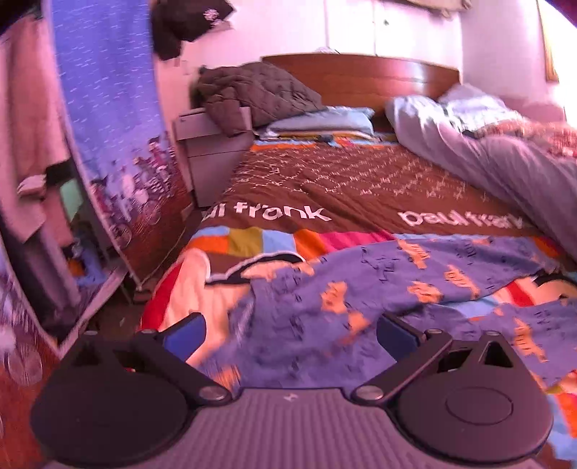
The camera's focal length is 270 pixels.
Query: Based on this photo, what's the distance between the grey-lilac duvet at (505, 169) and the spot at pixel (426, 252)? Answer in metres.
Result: 0.49 meters.
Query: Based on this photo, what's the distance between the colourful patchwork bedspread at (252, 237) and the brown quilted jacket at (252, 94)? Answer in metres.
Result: 1.06 meters.
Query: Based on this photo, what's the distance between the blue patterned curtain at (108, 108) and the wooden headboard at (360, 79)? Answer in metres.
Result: 1.53 meters.
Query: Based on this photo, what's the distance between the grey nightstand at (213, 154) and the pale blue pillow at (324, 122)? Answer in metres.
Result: 0.64 meters.
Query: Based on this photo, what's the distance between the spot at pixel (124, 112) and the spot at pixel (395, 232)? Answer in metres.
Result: 0.96 meters.
